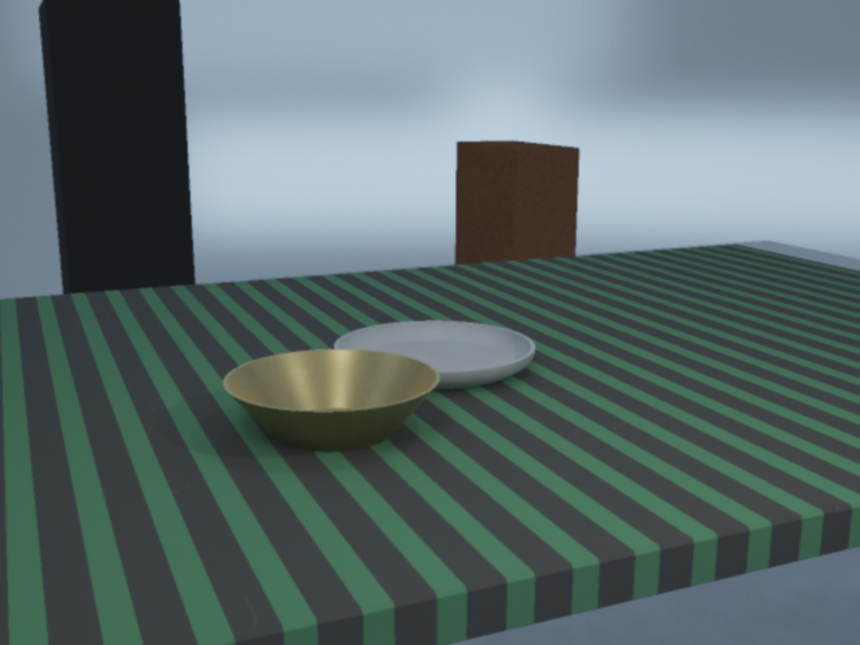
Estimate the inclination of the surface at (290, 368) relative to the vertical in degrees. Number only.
39
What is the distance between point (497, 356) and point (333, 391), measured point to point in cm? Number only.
18.6
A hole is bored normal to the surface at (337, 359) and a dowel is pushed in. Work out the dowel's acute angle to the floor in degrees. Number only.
38
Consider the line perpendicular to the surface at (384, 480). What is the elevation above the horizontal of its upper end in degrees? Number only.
90
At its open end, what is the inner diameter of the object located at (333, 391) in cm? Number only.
14.8
